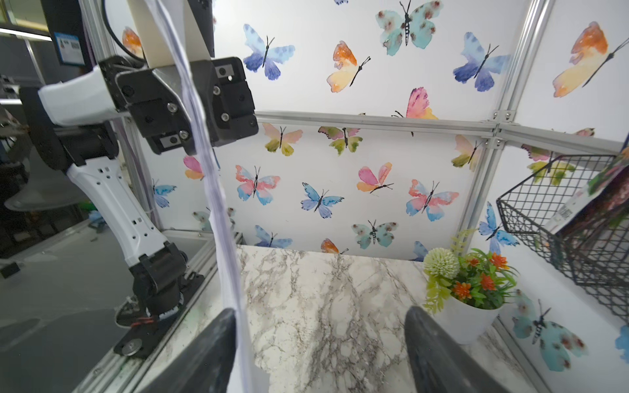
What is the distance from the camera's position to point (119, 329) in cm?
46.2

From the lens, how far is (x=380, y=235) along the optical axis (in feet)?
2.43

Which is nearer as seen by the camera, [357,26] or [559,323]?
[559,323]

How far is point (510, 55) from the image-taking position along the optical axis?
20.79 inches

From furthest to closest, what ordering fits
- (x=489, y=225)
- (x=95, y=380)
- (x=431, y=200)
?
(x=431, y=200) → (x=489, y=225) → (x=95, y=380)

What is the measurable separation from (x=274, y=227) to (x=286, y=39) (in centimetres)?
53.5

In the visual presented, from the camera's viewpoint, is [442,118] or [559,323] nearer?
[559,323]

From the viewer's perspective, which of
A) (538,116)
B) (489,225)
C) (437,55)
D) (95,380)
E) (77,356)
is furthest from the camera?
(489,225)

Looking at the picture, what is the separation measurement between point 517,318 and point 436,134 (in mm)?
444

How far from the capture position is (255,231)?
797 mm

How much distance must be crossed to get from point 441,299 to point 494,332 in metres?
0.20

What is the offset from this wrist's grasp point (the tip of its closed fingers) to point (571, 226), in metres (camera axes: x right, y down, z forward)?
(0.306, -0.015, 0.168)

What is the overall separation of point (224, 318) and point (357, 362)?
1.430ft

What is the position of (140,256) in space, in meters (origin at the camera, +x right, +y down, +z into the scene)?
(-0.336, 0.109, 0.419)

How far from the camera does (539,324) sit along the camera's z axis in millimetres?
433

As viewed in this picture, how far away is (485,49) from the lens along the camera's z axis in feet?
1.75

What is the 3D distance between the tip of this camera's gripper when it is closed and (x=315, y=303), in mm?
485

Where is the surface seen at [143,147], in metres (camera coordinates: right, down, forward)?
(-0.531, -0.137, 0.674)

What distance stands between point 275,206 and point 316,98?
348mm

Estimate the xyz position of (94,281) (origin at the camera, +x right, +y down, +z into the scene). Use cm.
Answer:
(-57.8, 20.9, 57.1)

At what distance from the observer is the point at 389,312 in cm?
51.8

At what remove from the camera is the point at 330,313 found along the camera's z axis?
0.51 meters

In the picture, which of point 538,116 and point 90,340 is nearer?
point 90,340

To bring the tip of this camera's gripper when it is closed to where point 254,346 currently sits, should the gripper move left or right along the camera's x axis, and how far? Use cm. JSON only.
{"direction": "left", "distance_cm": 12.5}

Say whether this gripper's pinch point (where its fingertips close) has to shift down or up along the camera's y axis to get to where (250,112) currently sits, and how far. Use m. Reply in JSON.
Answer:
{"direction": "up", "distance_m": 0.124}

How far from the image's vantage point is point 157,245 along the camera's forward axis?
44.9 cm

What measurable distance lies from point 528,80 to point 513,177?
0.21 metres
